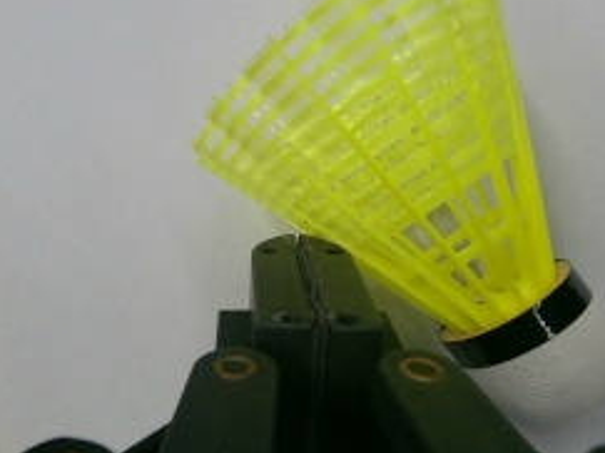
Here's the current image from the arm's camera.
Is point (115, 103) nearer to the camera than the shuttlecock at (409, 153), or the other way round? the shuttlecock at (409, 153)
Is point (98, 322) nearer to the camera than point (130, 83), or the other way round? point (98, 322)
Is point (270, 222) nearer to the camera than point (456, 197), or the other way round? point (456, 197)
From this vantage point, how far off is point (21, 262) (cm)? 13.4cm
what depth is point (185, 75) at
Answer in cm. 14.8cm
